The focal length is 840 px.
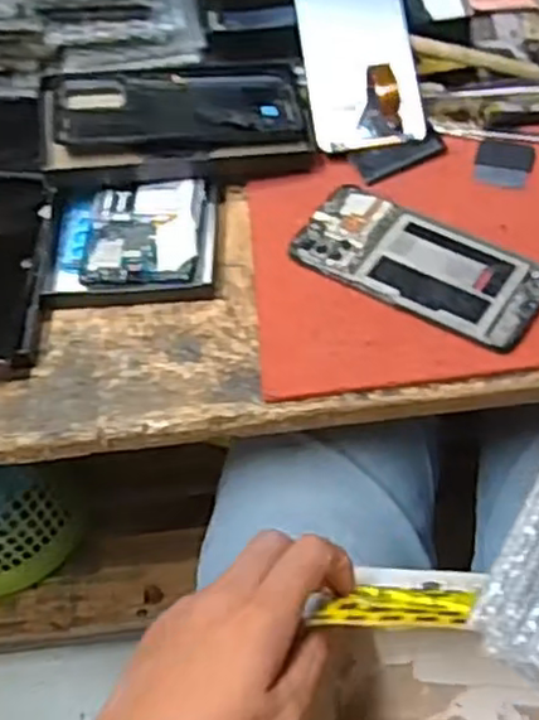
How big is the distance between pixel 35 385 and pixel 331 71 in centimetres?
28.3

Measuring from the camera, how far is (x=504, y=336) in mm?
478

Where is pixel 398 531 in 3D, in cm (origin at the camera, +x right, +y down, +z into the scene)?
(8.5, 11.3, 53.1)

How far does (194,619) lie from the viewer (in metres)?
0.38

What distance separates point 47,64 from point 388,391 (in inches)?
13.63

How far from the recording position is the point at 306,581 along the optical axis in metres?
0.39

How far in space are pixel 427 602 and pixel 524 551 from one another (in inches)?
4.10

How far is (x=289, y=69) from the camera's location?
618 mm

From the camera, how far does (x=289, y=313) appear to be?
0.52 m

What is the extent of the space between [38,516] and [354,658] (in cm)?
54.8

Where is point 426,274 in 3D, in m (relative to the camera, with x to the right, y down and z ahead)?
(0.098, -0.051, 0.515)

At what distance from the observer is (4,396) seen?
512mm

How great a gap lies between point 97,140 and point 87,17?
8.4 centimetres

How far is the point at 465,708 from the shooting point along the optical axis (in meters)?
0.46

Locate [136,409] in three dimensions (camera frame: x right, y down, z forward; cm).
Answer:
(-7.3, 3.0, 49.5)

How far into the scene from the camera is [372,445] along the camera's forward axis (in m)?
0.55

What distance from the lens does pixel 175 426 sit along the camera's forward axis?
0.49 meters
